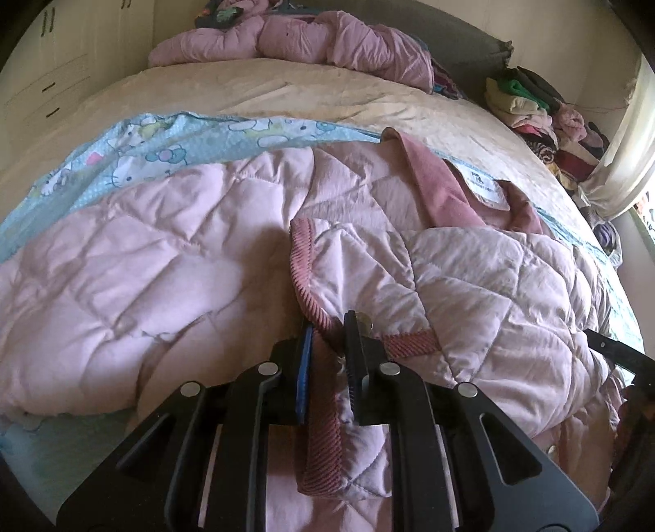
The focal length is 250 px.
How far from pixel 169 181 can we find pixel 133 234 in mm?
51

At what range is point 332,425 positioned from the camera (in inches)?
2.75

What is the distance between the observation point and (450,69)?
116.0cm

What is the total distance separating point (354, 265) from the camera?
12.7 centimetres

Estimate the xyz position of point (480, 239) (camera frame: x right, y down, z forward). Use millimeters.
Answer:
(104, -15, 149)

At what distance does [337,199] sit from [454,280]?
0.333ft

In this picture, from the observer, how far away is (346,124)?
0.372 metres

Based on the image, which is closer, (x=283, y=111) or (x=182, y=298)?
(x=182, y=298)

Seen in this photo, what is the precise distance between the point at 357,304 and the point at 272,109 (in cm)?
40.0

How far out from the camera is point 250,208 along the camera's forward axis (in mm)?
159

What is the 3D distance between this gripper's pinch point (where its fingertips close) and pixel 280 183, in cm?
11.1

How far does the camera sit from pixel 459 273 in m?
0.129

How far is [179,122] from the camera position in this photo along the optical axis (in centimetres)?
28.9

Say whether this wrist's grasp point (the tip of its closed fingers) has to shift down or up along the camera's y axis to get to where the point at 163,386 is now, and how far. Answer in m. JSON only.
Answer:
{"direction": "down", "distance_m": 0.022}

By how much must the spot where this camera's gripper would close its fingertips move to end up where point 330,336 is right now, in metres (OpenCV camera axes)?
(0.002, -0.005, -0.035)

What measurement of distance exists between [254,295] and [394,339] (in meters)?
0.075

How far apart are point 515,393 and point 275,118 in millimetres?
367

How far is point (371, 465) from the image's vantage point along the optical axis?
0.062 metres

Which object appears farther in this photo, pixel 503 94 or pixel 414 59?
pixel 503 94

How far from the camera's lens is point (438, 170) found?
0.212 m

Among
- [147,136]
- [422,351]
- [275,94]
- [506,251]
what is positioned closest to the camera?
[422,351]

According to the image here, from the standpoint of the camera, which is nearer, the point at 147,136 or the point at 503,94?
the point at 147,136

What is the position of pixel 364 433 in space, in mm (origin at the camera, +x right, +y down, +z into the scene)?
(12, 57, 69)

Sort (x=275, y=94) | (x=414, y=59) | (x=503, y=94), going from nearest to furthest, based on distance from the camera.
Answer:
(x=275, y=94)
(x=414, y=59)
(x=503, y=94)

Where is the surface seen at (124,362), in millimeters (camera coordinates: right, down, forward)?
(-91, 46, 79)

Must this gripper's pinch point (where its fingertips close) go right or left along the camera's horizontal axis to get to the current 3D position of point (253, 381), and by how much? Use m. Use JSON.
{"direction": "left", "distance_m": 0.022}

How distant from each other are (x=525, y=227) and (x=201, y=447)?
32.9 centimetres
